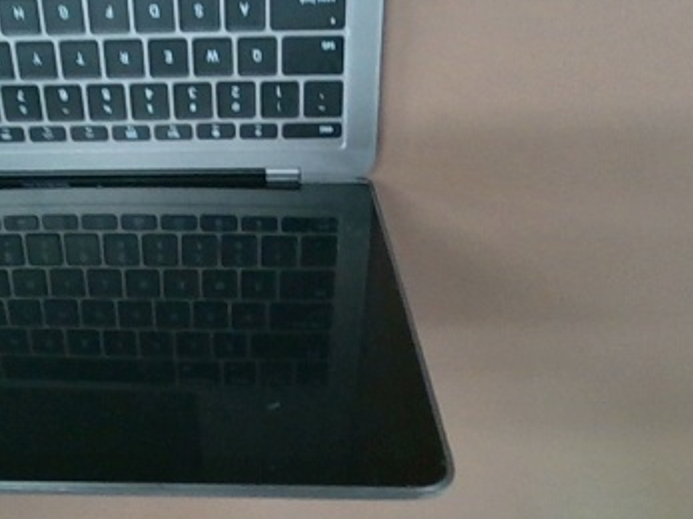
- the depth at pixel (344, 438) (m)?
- ~0.193 m.
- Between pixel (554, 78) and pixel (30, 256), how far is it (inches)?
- ~9.3 in.
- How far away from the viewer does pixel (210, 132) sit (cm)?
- ~34.6 cm.
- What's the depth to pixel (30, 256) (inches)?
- ~11.2 in.
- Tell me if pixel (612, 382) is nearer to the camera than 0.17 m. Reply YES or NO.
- NO.
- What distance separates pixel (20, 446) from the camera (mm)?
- ~185 mm.
